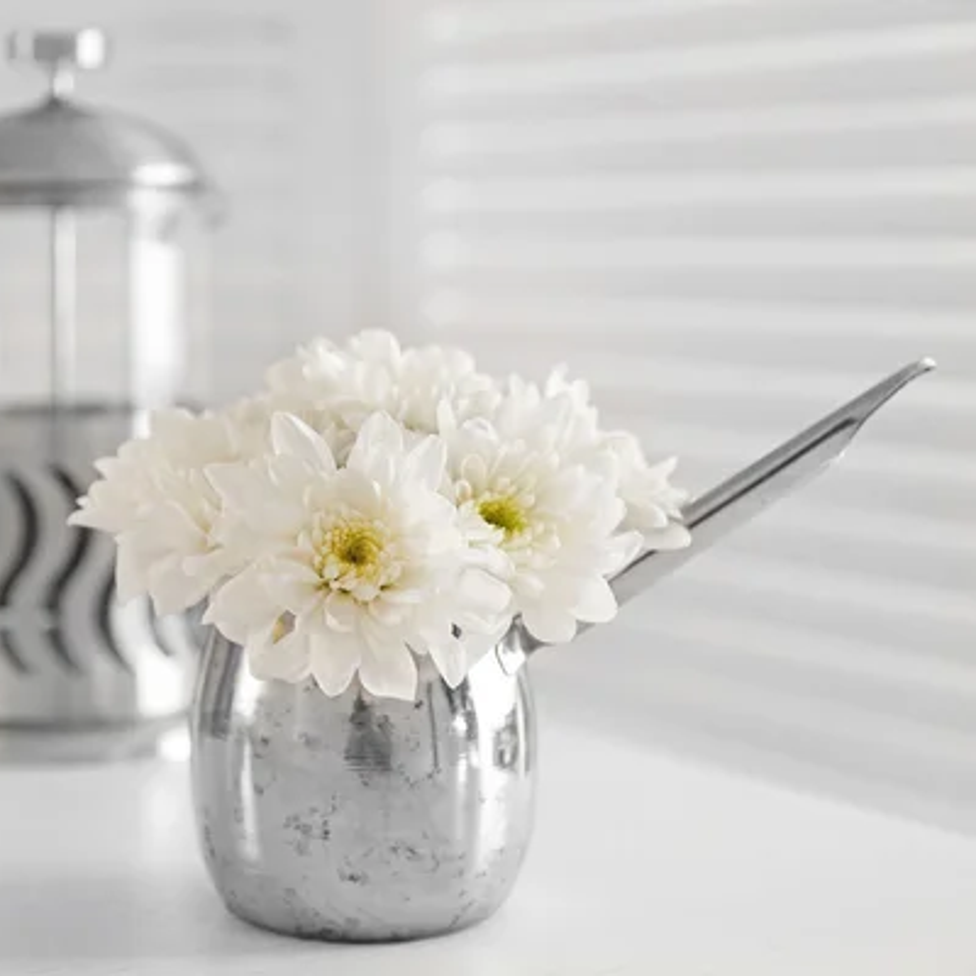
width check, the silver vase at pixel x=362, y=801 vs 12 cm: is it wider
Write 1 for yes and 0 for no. 0
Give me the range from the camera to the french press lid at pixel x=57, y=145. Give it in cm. 107.6 cm
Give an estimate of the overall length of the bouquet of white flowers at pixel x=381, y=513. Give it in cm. 14.3 cm
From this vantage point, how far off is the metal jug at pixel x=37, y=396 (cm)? 110.0 cm
